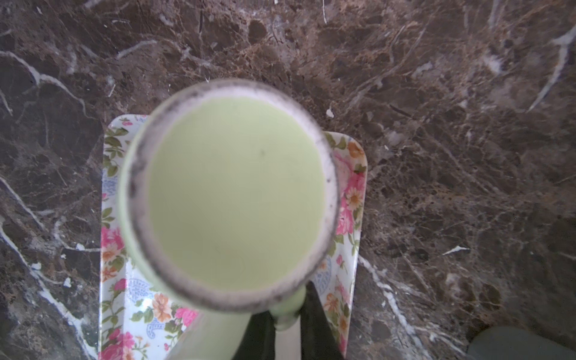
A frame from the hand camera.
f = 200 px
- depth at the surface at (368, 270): 161 mm.
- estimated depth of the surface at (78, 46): 186 mm.
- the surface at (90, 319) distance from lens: 202 mm.
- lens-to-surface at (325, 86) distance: 158 mm.
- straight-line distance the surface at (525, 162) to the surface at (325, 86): 151 mm.
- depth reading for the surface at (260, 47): 163 mm.
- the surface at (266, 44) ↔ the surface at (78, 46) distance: 179 mm.
